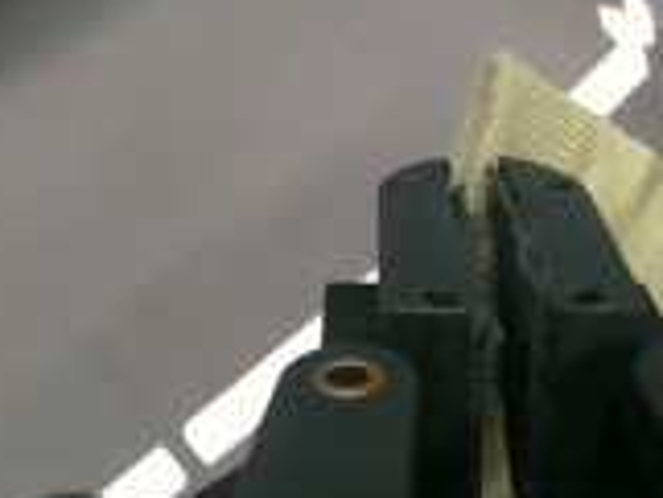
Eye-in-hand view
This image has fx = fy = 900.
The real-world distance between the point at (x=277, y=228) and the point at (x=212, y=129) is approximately 0.021 metres.
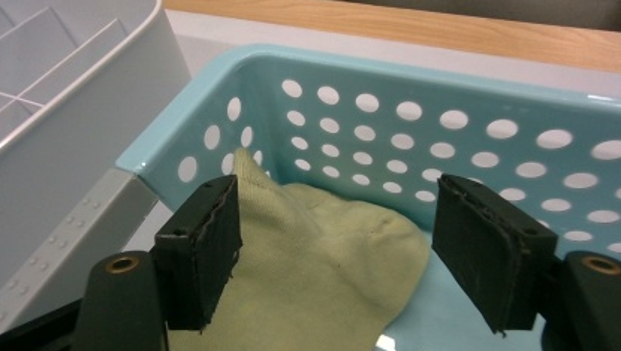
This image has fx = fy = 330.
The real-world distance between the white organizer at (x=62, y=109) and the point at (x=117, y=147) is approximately 0.033 metres.
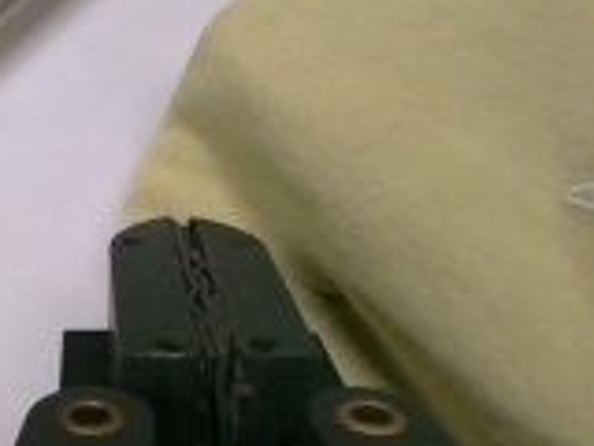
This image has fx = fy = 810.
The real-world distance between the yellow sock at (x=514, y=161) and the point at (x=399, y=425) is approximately 0.048 metres.
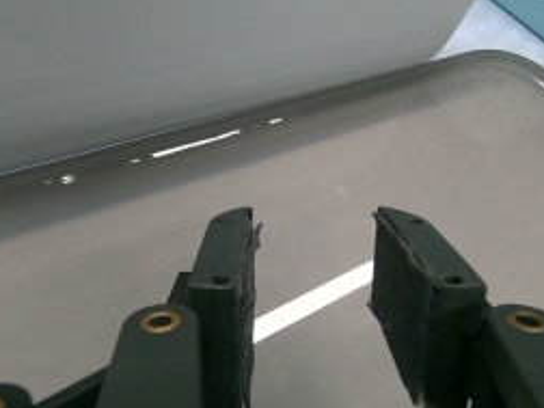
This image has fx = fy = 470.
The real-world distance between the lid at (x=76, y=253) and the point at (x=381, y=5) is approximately 0.136 metres.
